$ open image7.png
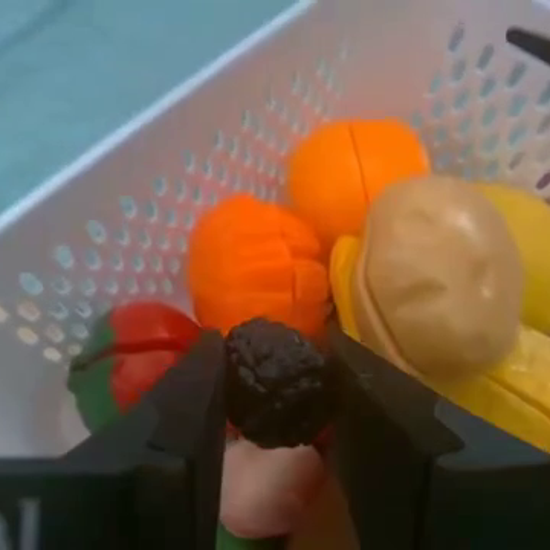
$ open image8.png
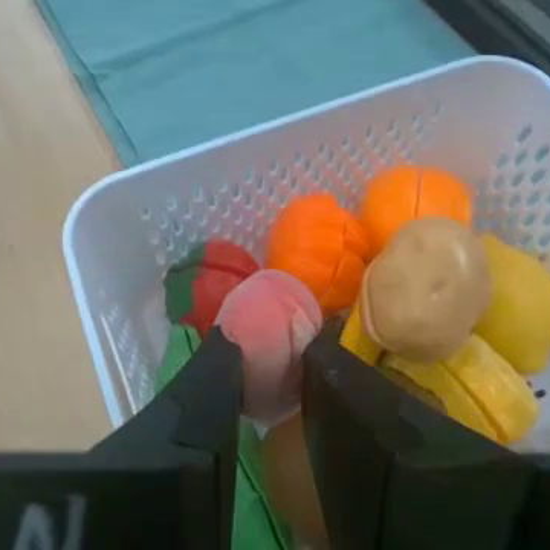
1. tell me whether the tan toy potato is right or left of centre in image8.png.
Right.
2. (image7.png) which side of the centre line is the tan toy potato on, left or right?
Right.
